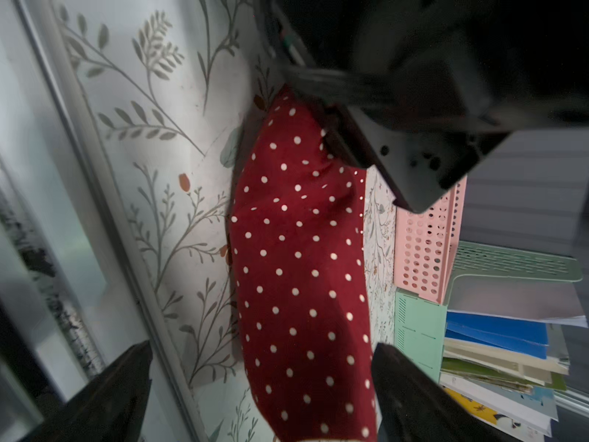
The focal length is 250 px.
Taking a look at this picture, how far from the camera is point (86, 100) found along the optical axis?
0.268 feet

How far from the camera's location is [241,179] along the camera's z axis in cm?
13.3

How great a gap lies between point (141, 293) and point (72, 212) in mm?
44

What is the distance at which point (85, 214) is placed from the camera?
3.49 inches

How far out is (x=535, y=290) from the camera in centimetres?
57.8

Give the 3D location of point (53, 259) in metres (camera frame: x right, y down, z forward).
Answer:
(-0.090, 0.013, 0.083)

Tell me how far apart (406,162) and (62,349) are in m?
0.152

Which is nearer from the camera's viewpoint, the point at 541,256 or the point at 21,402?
the point at 21,402

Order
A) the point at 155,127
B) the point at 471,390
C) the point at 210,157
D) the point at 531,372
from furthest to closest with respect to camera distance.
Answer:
the point at 471,390, the point at 531,372, the point at 210,157, the point at 155,127

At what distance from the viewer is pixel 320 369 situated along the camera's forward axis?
11.2 centimetres

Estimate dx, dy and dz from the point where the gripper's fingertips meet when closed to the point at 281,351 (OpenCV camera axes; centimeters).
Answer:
(0.3, 0.7, 2.1)

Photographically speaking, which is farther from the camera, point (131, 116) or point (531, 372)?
point (531, 372)

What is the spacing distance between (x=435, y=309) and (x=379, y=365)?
1.672ft

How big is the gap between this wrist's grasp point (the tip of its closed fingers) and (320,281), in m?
0.040

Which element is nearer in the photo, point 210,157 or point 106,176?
point 106,176

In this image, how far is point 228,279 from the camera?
5.92 inches

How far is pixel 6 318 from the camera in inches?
2.95

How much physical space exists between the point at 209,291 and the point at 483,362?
0.713 m

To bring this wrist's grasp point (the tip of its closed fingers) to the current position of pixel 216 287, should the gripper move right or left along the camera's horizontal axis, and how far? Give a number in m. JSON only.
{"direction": "left", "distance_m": 0.037}

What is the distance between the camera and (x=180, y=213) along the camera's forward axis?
0.387ft

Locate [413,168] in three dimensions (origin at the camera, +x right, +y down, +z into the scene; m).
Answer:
(0.046, -0.019, 0.103)

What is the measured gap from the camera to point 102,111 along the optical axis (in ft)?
0.281

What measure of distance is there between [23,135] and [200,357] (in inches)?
4.96

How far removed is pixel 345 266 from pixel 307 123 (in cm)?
6.7

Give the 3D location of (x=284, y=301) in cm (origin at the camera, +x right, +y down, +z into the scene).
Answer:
(-0.6, 3.6, 12.0)

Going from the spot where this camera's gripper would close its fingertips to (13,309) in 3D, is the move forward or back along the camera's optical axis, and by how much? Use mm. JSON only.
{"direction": "back", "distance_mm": 19}

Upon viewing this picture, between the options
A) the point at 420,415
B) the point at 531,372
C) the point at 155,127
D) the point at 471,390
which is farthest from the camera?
the point at 471,390
